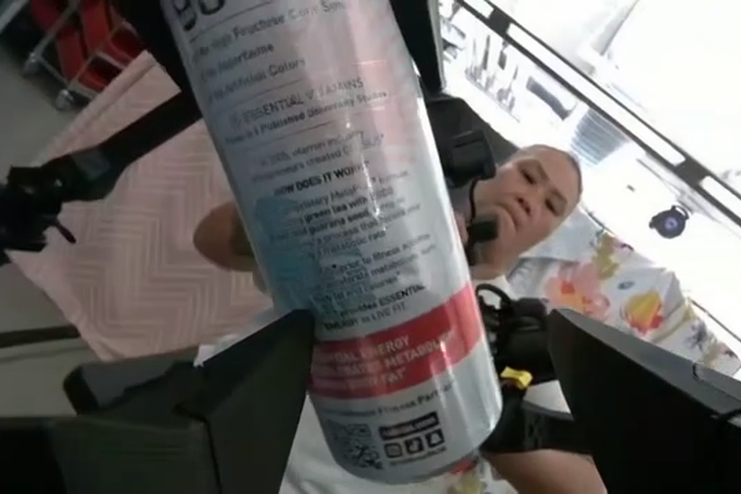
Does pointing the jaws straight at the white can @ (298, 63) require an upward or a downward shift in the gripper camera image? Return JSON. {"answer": "up"}
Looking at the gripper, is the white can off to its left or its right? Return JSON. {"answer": "left"}
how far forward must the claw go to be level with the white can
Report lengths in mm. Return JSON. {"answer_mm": 15}
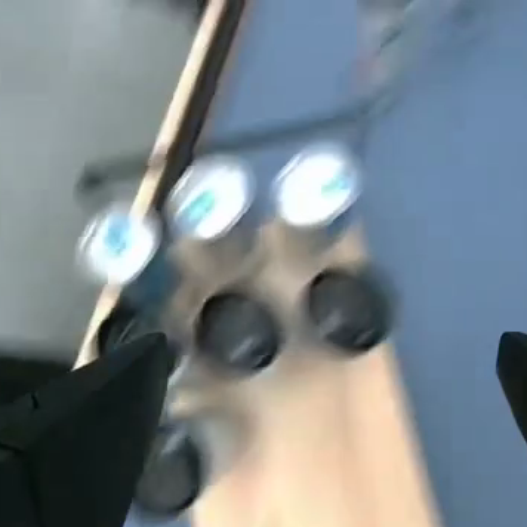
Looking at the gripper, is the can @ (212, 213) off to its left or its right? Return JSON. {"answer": "left"}
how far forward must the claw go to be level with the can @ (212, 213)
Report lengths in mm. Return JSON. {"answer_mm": 237}
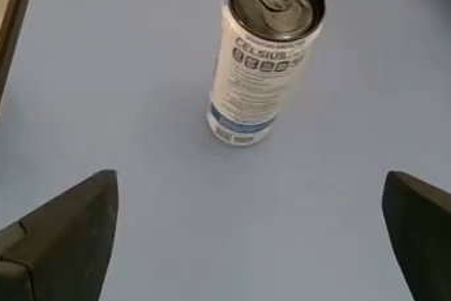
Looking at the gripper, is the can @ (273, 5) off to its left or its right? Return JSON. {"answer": "right"}
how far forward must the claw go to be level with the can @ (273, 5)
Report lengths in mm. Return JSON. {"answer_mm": 139}
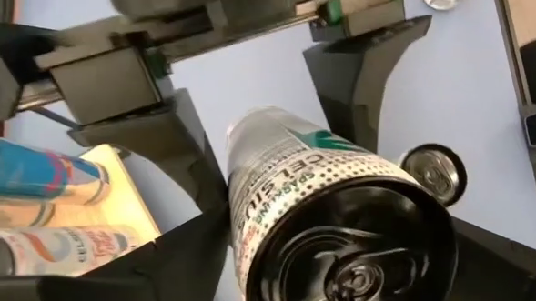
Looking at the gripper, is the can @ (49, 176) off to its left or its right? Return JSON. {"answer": "left"}
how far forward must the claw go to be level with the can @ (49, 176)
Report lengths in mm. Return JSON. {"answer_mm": 140}
